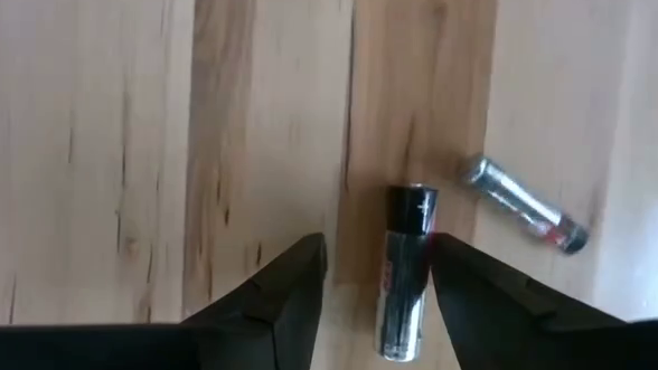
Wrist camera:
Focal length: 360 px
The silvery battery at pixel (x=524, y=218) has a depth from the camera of 0.106 meters.
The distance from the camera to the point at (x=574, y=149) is 0.106 meters.
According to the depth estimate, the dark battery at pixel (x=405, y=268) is 0.097 meters from the camera.
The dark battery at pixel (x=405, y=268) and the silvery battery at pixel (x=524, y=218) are 0.041 meters apart.
